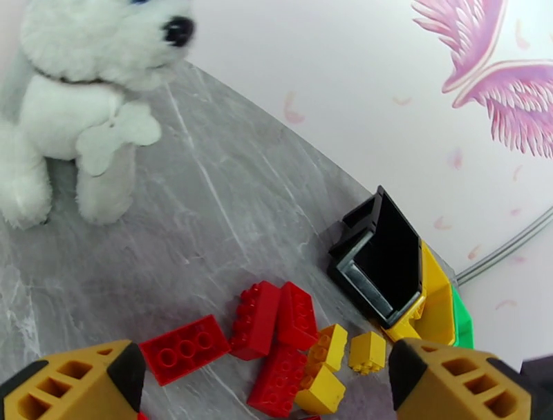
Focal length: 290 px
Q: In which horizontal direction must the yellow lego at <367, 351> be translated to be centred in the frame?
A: left
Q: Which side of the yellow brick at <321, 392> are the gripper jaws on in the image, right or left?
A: left
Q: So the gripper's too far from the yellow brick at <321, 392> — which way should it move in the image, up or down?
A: down
